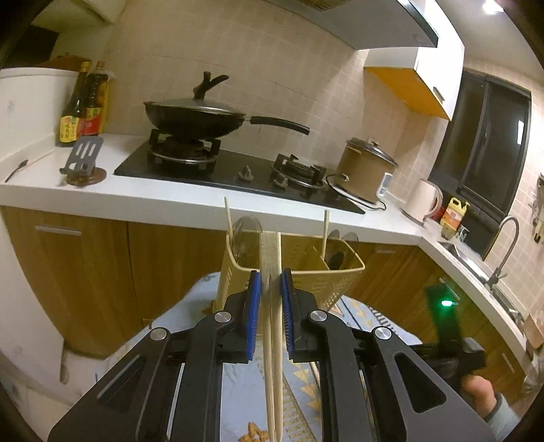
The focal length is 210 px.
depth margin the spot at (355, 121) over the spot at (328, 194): 12.7 in
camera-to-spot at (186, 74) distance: 24.5 in
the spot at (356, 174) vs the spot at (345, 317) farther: The spot at (356, 174)
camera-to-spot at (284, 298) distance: 3.6 in
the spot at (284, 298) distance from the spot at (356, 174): 33.6 in
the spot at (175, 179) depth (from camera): 15.5 in
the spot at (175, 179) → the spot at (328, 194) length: 18.9 in
